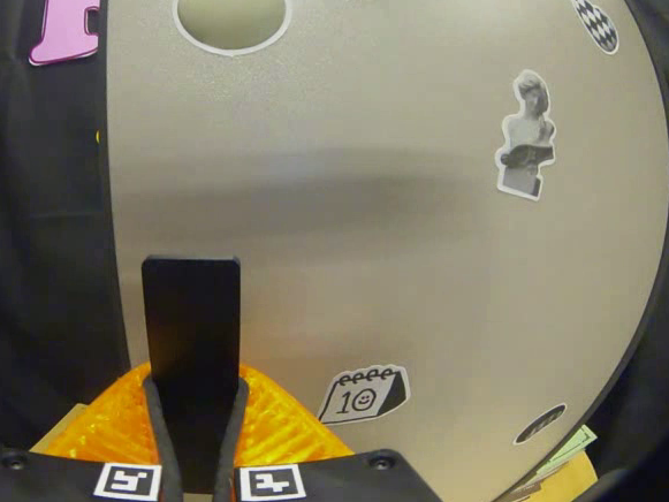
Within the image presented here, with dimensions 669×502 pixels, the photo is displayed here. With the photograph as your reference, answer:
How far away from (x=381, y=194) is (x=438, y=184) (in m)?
0.026

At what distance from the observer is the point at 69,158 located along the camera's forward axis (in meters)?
0.363

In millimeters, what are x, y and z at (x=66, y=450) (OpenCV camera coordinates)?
(-60, 63, 63)

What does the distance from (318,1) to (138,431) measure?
0.185 m

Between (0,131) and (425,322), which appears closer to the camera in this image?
(425,322)

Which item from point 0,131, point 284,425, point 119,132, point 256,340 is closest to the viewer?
point 284,425

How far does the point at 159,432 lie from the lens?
0.275 ft

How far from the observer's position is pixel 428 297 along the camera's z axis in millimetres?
162

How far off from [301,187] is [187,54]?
0.076 m

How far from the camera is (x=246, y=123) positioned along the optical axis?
5.05 inches

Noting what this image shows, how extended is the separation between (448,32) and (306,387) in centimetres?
19.2

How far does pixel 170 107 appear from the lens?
121mm

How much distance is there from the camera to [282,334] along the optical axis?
0.153 metres

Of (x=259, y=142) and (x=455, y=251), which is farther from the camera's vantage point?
(x=455, y=251)

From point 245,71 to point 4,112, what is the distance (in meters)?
0.464

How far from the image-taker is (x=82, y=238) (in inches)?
15.43

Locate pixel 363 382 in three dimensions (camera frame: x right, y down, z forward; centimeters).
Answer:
(1.9, 7.1, 17.0)

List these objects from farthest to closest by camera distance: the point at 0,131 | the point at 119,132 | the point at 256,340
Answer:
1. the point at 0,131
2. the point at 256,340
3. the point at 119,132

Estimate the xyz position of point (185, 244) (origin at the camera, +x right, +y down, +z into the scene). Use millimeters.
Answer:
(-57, -2, 134)

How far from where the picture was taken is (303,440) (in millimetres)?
92

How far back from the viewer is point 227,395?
113 millimetres

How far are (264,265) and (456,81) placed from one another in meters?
0.121
